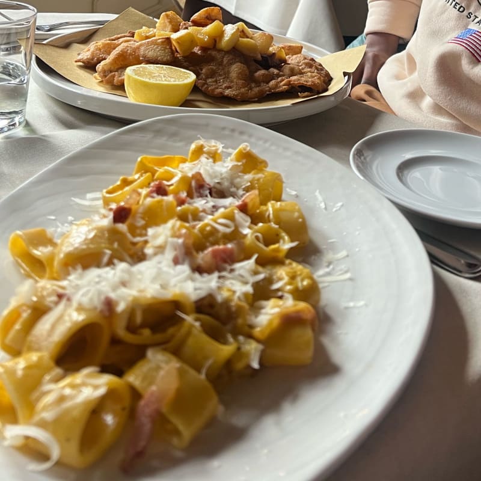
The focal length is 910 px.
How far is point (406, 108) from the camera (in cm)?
102.0
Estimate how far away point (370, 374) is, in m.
0.555
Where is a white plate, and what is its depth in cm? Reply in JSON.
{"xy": [150, 112], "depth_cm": 80.1}
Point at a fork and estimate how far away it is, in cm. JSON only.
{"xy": [69, 24], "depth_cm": 103.6}
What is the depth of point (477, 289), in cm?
62.9
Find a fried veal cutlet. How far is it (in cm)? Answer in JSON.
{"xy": [253, 74], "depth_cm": 89.8}
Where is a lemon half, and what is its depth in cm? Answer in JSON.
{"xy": [158, 84], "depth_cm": 82.2}
